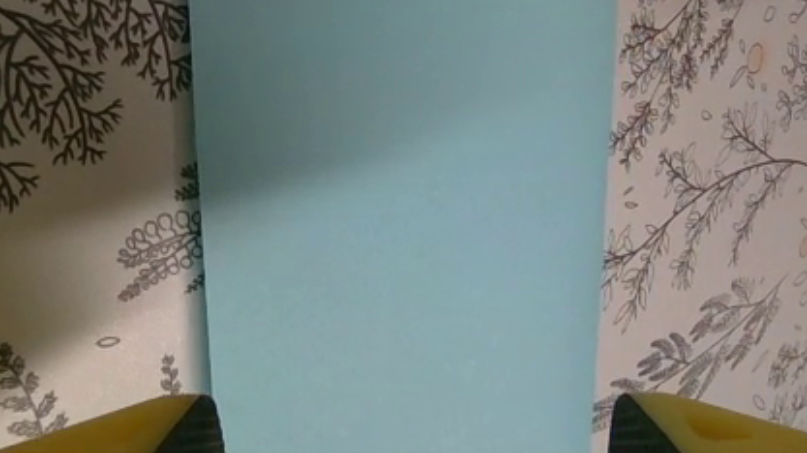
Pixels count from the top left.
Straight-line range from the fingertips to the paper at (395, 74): 0.062 meters.
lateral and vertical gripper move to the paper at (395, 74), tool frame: Left 0.003 meters / up 0.026 meters.
